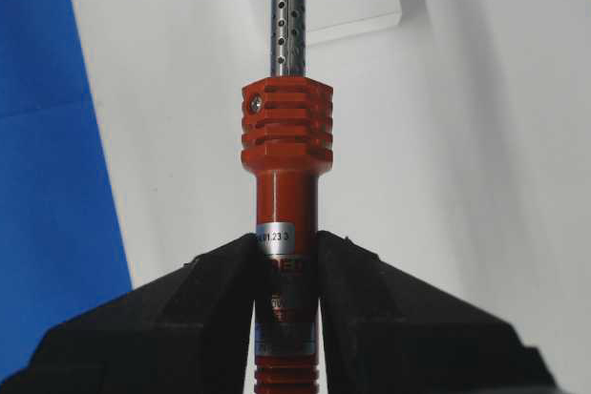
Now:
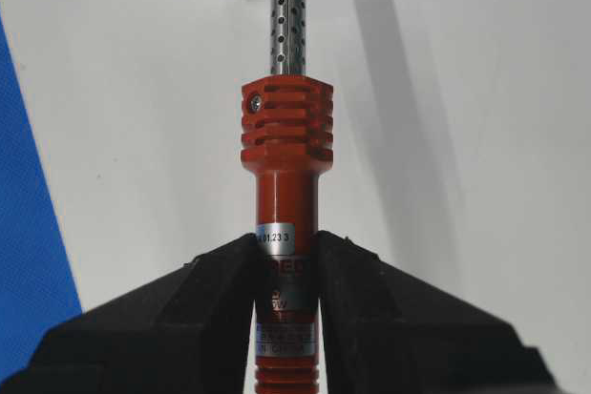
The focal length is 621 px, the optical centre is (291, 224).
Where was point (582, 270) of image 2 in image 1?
[557, 269]
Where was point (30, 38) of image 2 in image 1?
[109, 81]
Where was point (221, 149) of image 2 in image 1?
hidden
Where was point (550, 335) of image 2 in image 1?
[533, 325]
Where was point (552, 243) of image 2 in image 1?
[530, 246]
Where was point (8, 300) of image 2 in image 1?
[72, 296]
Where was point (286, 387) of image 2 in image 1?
moved
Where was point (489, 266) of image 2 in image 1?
[478, 265]
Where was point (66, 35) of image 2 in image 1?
[137, 79]
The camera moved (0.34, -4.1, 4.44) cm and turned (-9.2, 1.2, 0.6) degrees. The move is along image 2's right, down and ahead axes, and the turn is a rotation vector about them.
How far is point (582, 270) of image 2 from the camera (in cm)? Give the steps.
Match in image 1: (557, 269)
Lens distortion: small
Corrected for the turn = (557, 269) rotated by (9.2, -1.2, -0.6) degrees = (542, 166)
Disparity in y = 166 - 270 = -104 px
Pixels from centre = 166 - 224 = -58 px
Depth = (focal length * move down - pixels from centre * move ahead) / disparity = (621 * (-4.1) - (-58) * 4.44) / (-104) = (-2546.1 - (-257.52)) / (-104) = -2288.58 / (-104) = 22.0 cm
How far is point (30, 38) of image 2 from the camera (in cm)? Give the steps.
Match in image 1: (109, 81)
Lens distortion: small
Corrected for the turn = (109, 81) rotated by (9.2, -1.2, -0.6) degrees = (83, -28)
Disparity in y = -28 - 38 = -66 px
Pixels from centre = -28 - 224 = -252 px
Depth = (focal length * move down - pixels from centre * move ahead) / disparity = (621 * (-4.1) - (-252) * 4.44) / (-66) = (-2546.1 - (-1118.88)) / (-66) = -1427.22 / (-66) = 21.6 cm
